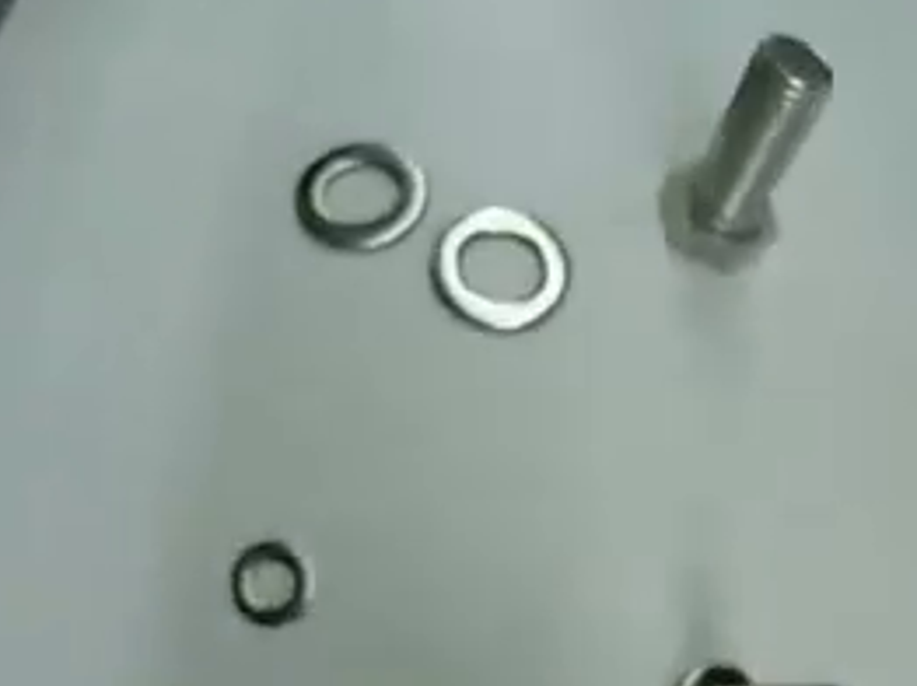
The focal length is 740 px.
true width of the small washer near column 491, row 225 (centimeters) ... 3.3
